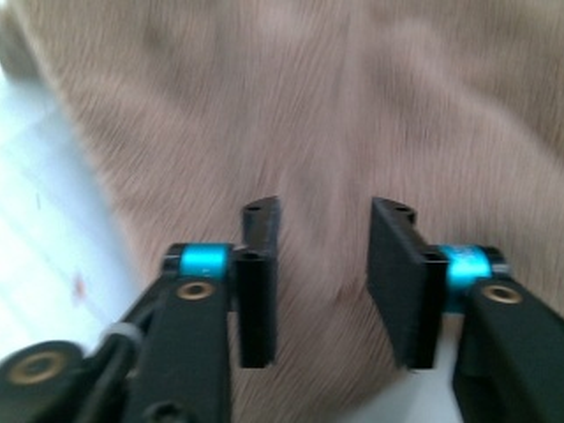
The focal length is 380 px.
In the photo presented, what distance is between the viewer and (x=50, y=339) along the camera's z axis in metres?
0.140

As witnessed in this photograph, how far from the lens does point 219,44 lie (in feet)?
0.588

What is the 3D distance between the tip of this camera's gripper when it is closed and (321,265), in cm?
2.2

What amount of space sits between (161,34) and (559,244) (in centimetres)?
19.0

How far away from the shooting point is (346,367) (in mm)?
111

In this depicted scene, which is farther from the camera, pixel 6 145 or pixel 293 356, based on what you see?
pixel 6 145

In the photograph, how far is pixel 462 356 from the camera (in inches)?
2.89

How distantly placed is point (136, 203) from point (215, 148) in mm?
41

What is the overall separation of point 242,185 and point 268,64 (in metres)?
0.063

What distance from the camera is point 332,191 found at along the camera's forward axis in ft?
0.506

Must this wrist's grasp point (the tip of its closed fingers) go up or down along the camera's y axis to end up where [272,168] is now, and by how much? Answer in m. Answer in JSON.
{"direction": "up", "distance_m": 0.025}

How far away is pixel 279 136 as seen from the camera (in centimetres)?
16.4

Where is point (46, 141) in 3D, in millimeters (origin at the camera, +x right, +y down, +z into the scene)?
(-119, -35, 194)

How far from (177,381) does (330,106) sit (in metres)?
0.144

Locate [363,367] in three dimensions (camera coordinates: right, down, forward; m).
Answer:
(0.024, 0.046, 0.111)

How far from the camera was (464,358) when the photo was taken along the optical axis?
0.073 metres

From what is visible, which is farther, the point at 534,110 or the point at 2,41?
the point at 2,41

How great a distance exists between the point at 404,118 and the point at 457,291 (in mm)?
112

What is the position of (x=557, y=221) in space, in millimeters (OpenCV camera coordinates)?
(107, 4, 146)

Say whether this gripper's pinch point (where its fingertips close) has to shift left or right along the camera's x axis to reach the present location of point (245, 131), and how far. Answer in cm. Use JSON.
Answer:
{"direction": "left", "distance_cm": 2.7}

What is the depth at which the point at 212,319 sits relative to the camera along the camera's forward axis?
0.064 metres

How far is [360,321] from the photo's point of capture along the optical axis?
0.119 meters

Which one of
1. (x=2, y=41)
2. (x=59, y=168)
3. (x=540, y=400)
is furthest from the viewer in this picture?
(x=2, y=41)

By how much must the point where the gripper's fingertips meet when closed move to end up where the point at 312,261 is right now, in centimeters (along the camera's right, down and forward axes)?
(-0.1, 1.0, 1.9)

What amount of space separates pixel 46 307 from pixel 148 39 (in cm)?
12.2

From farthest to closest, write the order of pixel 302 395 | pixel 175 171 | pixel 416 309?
pixel 175 171
pixel 302 395
pixel 416 309

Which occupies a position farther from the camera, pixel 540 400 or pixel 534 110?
pixel 534 110
